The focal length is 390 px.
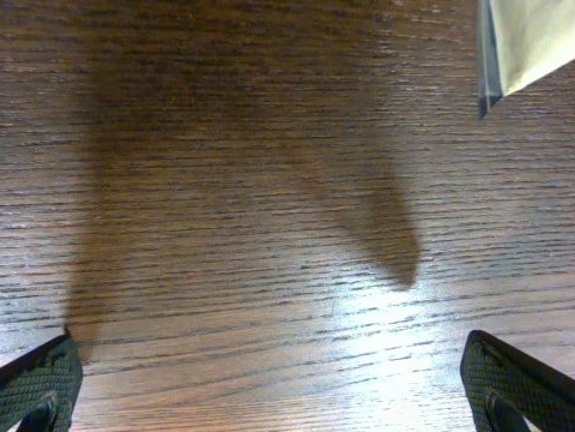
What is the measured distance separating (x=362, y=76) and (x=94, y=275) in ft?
0.239

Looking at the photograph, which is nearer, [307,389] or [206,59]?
[206,59]

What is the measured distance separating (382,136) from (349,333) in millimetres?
56

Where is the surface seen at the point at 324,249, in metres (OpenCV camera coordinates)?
(0.009, 0.008, 0.096)

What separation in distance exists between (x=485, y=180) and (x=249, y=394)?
0.087m

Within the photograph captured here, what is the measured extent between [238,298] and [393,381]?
0.201ft

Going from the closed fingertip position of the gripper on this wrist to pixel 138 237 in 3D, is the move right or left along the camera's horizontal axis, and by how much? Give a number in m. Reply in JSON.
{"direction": "left", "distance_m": 0.029}

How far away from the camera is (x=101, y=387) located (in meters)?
0.103

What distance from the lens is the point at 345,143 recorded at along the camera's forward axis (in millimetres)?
84

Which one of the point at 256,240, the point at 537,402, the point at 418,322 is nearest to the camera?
the point at 537,402

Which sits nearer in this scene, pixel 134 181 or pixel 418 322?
pixel 134 181

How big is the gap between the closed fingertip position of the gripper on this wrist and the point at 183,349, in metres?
0.025

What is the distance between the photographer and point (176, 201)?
8.3 centimetres

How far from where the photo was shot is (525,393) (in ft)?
0.243

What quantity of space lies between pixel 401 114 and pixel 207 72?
0.135 feet

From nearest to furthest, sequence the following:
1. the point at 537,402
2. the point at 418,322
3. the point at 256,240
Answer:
the point at 537,402 < the point at 256,240 < the point at 418,322

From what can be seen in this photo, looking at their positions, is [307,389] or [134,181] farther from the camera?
[307,389]

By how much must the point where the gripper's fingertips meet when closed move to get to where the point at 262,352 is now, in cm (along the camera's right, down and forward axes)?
(-0.3, 0.4, 1.3)

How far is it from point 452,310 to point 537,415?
43 mm

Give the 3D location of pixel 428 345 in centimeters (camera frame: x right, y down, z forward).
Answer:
(4.3, 3.9, 11.9)

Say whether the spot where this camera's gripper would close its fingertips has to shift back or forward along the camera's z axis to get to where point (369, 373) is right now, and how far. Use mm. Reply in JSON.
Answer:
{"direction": "forward", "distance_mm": 25}

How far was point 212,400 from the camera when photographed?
0.113 m

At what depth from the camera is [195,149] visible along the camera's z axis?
79 mm

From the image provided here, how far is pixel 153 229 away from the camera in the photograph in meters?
0.085

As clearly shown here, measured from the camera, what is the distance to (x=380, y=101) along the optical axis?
81mm

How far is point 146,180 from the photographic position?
0.261 ft

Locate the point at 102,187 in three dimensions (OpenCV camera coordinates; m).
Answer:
(-0.038, -0.006, 0.079)
